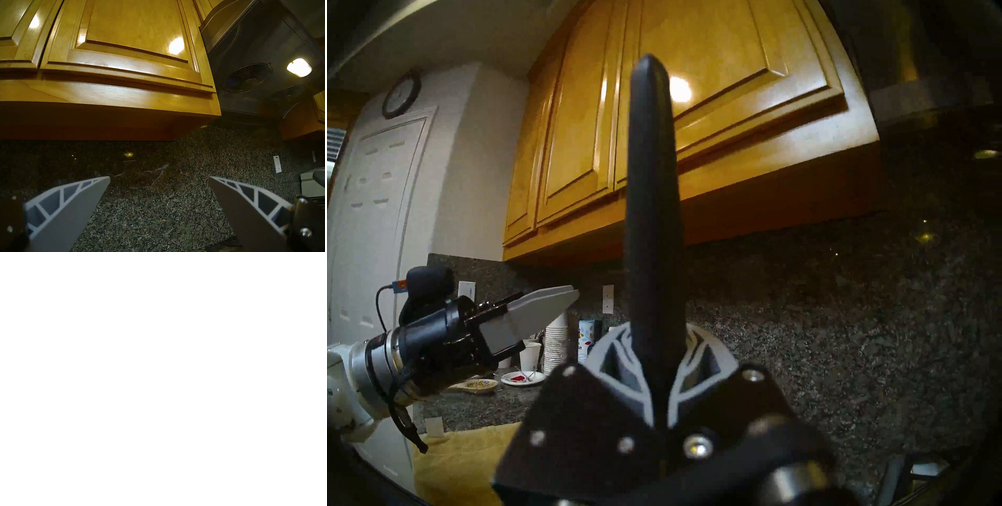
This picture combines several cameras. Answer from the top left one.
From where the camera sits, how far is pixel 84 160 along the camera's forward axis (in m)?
0.489

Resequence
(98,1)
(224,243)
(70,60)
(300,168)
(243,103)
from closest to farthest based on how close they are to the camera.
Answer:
(70,60)
(98,1)
(224,243)
(243,103)
(300,168)

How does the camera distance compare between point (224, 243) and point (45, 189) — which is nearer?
point (45, 189)

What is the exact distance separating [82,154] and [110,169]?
0.111 meters

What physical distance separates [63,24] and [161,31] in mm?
242

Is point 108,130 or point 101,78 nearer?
point 101,78

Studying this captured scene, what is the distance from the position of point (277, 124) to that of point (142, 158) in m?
1.051

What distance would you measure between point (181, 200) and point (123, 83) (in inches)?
19.34

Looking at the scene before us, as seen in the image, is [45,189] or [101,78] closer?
[101,78]

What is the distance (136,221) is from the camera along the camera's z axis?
48.9 centimetres

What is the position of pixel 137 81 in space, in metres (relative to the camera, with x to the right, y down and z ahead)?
(-0.052, -0.098, 0.333)

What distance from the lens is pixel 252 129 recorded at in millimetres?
902

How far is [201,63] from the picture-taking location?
422mm

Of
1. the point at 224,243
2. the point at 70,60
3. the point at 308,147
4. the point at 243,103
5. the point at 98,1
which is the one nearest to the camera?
the point at 70,60

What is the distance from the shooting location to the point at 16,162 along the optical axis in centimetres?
39.8

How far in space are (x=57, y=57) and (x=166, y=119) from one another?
286 millimetres

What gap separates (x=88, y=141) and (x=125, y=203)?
0.839ft

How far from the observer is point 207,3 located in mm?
558

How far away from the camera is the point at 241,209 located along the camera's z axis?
0.234ft

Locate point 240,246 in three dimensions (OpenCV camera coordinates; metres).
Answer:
(0.290, 0.436, 0.471)

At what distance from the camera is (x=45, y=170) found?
16.91 inches

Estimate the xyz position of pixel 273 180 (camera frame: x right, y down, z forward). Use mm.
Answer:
(689, 327, 852)

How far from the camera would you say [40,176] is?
41.9cm
